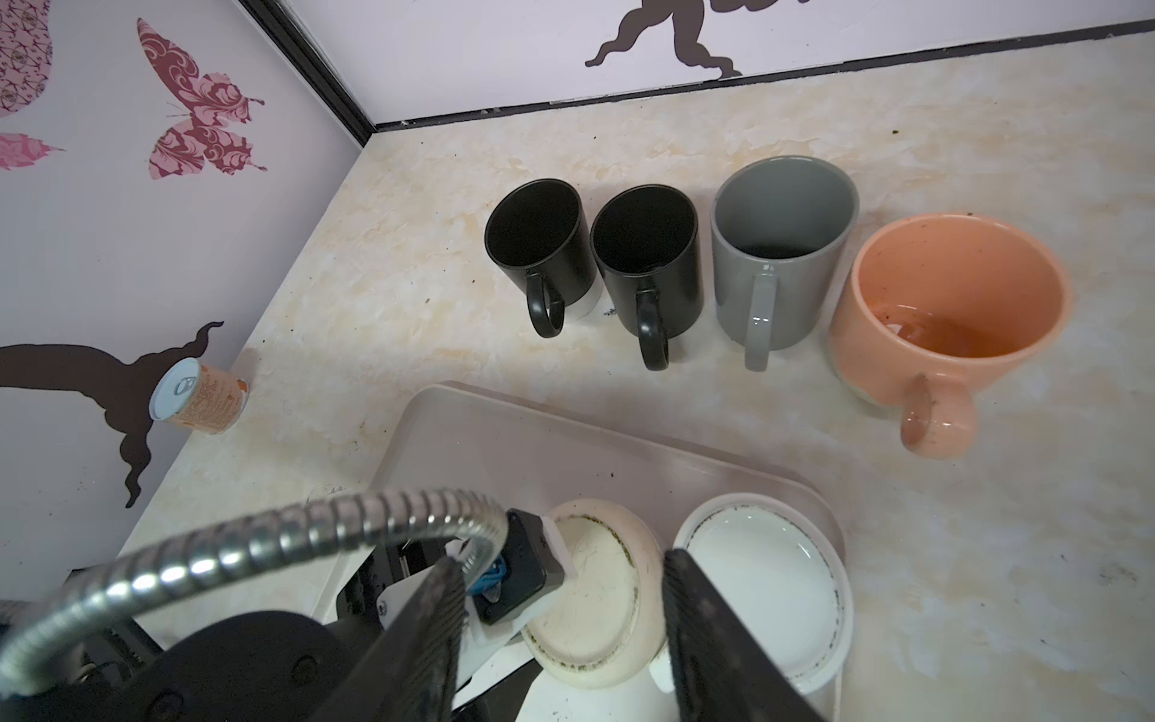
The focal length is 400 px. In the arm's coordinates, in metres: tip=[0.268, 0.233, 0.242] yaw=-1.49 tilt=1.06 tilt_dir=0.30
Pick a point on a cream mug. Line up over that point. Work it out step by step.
Cream mug: pixel (594, 600)
Spot straight below the gripper: (650, 590)
Error right in the image ≈ -0.028 m
Error up in the image ≈ -0.004 m
Image right, in the arm's axes = (cos(yaw), sin(yaw)) = (cos(-1.49), sin(-1.49)) = (0.081, -0.997)
Image up, in the arm's axes = (-sin(yaw), cos(yaw)) = (0.997, 0.081)
Move = error right × image right + error up × image up = -0.028 × (0.081, -0.997) + (-0.004) × (0.997, 0.081) = (-0.006, 0.028) m
Goal = tip + move = (0.268, 0.233) + (-0.006, 0.028) = (0.262, 0.261) m
Distance to move = √((-0.006)² + 0.028²) = 0.029 m
Lined up before the move (within 0.02 m)? 0.029 ≥ 0.02, so no
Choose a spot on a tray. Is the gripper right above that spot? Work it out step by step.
Tray: pixel (500, 438)
Spot straight below the gripper: (650, 590)
Error right in the image ≈ -0.140 m
Error up in the image ≈ 0.119 m
Image right, in the arm's axes = (cos(yaw), sin(yaw)) = (cos(-1.49), sin(-1.49)) = (0.081, -0.997)
Image up, in the arm's axes = (-sin(yaw), cos(yaw)) = (0.997, 0.081)
Move = error right × image right + error up × image up = -0.140 × (0.081, -0.997) + 0.119 × (0.997, 0.081) = (0.107, 0.149) m
Goal = tip + move = (0.268, 0.233) + (0.107, 0.149) = (0.375, 0.382) m
Distance to move = √(0.107² + 0.149²) = 0.183 m
Lined up (within 0.02 m)? 0.183 ≥ 0.02, so no
